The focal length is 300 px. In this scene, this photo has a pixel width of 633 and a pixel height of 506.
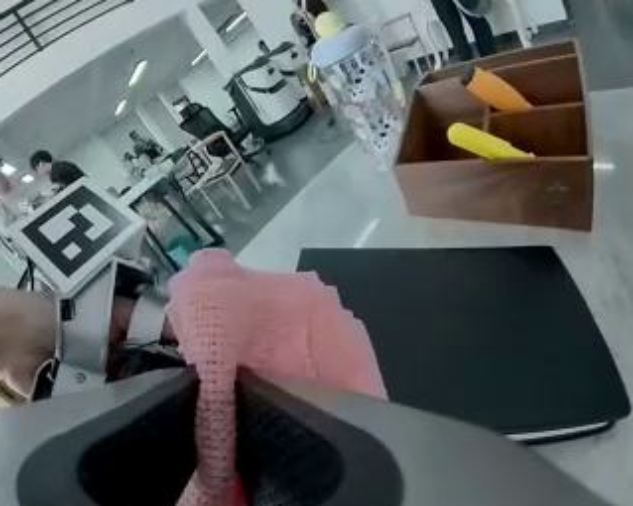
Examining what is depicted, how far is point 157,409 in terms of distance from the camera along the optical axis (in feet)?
0.226

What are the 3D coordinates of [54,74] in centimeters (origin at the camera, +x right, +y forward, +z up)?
(-299.7, 225.6, 217.3)

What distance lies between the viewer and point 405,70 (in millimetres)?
3258

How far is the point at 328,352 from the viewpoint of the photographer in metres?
0.126

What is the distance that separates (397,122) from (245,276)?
386 mm

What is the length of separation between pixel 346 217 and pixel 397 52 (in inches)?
142.46

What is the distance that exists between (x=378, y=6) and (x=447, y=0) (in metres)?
1.220

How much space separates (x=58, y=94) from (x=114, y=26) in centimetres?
118.6

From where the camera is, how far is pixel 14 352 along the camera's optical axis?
4.32 inches

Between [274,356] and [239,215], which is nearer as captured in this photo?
[274,356]

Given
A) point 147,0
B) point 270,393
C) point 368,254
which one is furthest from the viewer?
point 147,0

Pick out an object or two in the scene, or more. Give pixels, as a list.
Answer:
- wooden box (499, 157)

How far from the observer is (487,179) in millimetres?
277

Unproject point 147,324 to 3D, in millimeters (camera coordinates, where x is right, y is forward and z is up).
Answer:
(-89, 144, -42)

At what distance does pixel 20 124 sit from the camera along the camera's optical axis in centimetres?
229.5

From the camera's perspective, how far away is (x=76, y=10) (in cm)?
223.9

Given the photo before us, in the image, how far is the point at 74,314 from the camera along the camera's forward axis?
0.387 ft

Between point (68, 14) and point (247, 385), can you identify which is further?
point (68, 14)
